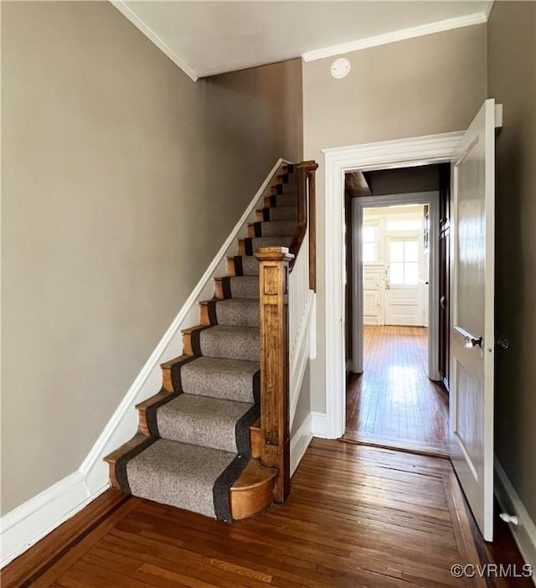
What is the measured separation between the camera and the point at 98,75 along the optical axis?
192cm

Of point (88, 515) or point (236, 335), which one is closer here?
point (88, 515)

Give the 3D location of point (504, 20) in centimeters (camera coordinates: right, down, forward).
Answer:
(122, -140, 180)

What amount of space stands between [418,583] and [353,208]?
385cm

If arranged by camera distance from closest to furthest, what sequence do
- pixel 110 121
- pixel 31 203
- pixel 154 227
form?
1. pixel 31 203
2. pixel 110 121
3. pixel 154 227

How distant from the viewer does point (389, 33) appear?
2260 mm

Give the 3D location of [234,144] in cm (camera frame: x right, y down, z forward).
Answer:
(-33, -149, 351)

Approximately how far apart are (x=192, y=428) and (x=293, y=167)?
4.14m

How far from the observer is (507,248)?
1.81 meters

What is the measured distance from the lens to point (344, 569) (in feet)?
4.70

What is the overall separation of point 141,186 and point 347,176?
6.90 ft

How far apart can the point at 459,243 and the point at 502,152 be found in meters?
0.51

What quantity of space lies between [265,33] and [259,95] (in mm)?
2032

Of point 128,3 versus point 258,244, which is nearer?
point 128,3

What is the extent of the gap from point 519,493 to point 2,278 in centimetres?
246

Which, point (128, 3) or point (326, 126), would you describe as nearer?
point (128, 3)

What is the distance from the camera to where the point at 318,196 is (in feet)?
8.33

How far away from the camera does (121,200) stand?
209 cm

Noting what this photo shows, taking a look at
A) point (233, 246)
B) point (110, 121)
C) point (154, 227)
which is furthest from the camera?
point (233, 246)

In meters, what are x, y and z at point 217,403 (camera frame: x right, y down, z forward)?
(-0.32, 0.70, 2.24)

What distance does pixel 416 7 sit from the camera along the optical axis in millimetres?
2027

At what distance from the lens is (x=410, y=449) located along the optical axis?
2.42 metres

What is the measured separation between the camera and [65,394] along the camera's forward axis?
1751 mm
